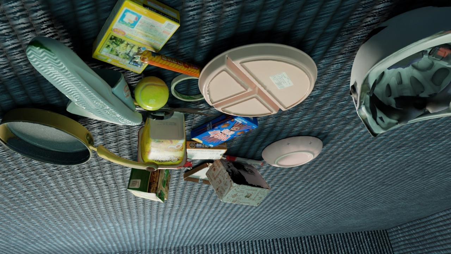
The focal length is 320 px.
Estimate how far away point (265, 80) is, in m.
0.612
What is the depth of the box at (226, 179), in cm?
107.1
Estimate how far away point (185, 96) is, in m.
0.658
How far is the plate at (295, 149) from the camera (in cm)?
101.8
